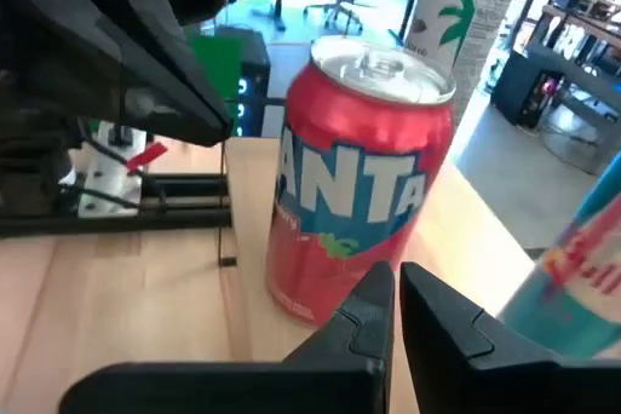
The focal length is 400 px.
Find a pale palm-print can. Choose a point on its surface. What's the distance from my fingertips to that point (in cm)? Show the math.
Where the fingertips would meet: pixel (406, 281), depth ≈ 10.9 cm
Pale palm-print can: pixel (454, 28), depth ≈ 23.4 cm
Ahead = object depth - fingertip depth = 23.4 - 10.9 = 12.5 cm
Right of the fingertips ≈ 4.1 cm
Down from the fingertips ≈ -12.9 cm
Distance = sqrt(ahead^2 + right^2 + down^2) = sqrt(12.5^2 + 4.1^2 + (-12.9)^2) = 18.4 cm
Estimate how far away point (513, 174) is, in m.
2.577
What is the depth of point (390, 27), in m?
4.114
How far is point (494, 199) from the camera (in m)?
2.274
